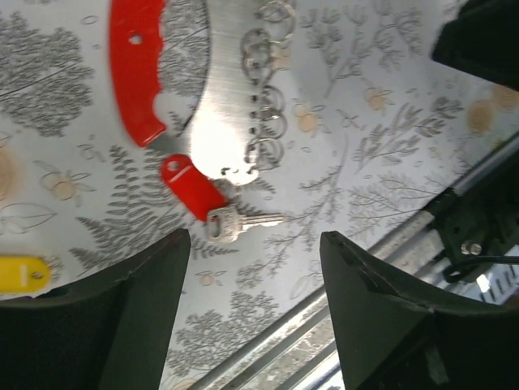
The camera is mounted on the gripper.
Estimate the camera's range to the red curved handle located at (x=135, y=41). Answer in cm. Close to 17.7 cm.
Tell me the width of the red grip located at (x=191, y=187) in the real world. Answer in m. I'd estimate 0.020 m.
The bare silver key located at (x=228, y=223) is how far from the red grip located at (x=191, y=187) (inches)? Roughly 1.3 in.
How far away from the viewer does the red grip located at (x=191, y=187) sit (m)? Somewhere near 0.195 m.
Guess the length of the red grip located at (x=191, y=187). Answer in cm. Probably 4.2 cm.
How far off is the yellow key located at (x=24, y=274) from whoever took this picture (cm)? 17.0 cm or so.
